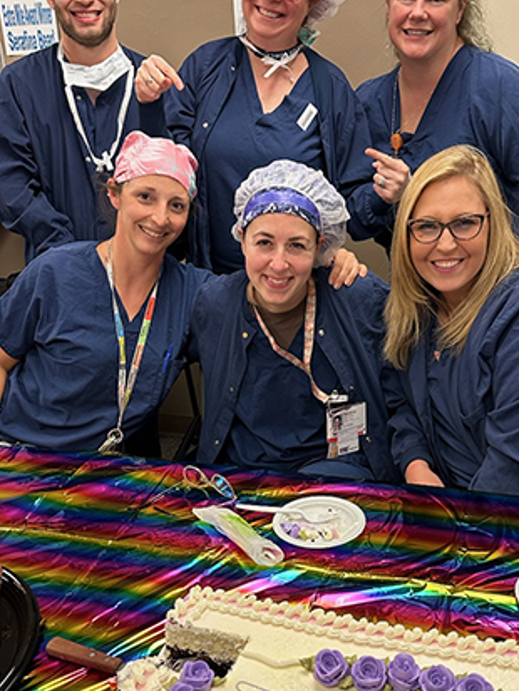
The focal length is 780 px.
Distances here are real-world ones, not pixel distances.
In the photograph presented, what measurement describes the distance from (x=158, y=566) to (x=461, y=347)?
864 millimetres

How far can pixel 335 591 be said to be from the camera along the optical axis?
1305 mm

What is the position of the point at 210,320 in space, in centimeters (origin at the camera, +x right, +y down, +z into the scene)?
(-13, -7, 216)

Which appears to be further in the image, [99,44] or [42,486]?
[99,44]

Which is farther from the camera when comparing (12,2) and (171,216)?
(12,2)

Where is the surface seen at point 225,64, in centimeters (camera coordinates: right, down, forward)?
(-10, -87, 252)

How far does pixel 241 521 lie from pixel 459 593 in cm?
44

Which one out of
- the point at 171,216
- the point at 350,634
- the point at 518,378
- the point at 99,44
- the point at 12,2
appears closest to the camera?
the point at 350,634

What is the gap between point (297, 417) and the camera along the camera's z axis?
2.14 metres

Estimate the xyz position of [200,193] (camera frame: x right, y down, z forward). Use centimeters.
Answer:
(-19, -49, 258)

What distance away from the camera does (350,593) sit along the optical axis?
130 cm

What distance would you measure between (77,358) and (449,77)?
1385mm

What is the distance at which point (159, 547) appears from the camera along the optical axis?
1.45 meters

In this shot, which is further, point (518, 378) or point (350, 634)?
point (518, 378)

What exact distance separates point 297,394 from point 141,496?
62cm

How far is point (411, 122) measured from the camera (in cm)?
251

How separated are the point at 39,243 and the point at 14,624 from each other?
174cm

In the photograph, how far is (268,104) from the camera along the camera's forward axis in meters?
2.49

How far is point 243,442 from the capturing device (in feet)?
7.10

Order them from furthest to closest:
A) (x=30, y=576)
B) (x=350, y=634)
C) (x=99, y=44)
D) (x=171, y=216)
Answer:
(x=99, y=44)
(x=171, y=216)
(x=30, y=576)
(x=350, y=634)

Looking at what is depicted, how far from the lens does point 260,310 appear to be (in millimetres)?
2097

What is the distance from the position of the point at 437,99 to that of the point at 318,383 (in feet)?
3.23

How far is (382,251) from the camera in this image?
3527 mm
